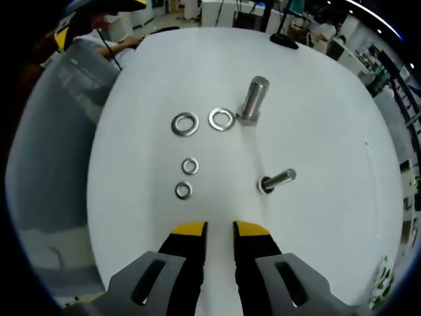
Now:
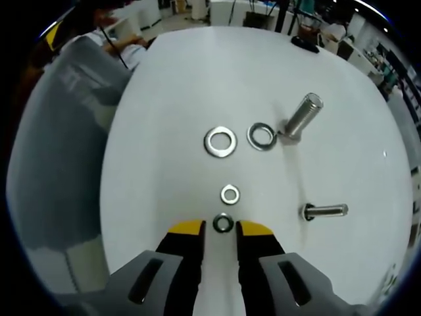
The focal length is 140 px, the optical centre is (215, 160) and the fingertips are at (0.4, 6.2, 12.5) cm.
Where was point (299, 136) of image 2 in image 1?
[256, 117]
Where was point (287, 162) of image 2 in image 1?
[244, 141]
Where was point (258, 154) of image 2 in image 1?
[218, 134]
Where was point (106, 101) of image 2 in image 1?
[97, 98]
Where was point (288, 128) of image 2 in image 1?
[245, 110]
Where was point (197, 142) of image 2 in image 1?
[166, 125]
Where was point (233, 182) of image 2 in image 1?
[194, 156]
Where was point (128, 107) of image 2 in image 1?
[116, 100]
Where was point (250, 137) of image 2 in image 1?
[211, 120]
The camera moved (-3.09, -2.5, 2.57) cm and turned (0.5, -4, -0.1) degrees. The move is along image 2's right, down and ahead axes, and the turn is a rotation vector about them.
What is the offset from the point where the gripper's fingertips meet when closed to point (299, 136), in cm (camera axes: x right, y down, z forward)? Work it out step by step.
Match in image 1: (256, 117)
Lens distortion: too large to triangulate
Depth ≈ 13.7 cm
Right of the camera ≈ 9.6 cm
Down from the camera ≈ -2.7 cm
Offset = (right, down, depth) - fingertips = (9.6, -2.7, 13.7) - (0.4, 6.2, 12.5) = (9.2, -8.9, 1.2) cm
Between the fingers? no
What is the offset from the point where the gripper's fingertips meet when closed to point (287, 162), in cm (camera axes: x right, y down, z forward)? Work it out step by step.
Match in image 1: (244, 141)
Lens distortion: too large to triangulate
Depth ≈ 13.9 cm
Right of the camera ≈ 7.9 cm
Down from the camera ≈ 0.3 cm
Offset = (right, down, depth) - fingertips = (7.9, 0.3, 13.9) - (0.4, 6.2, 12.5) = (7.5, -5.9, 1.4) cm
Between the fingers? no
